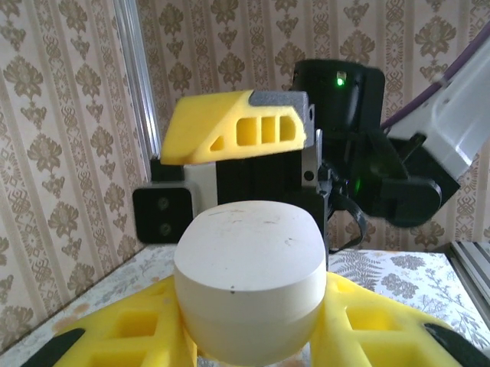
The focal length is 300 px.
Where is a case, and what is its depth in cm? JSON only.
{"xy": [249, 279], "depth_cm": 6.3}
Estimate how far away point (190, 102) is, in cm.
11.6
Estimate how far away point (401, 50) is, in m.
0.594
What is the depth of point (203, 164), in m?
0.195
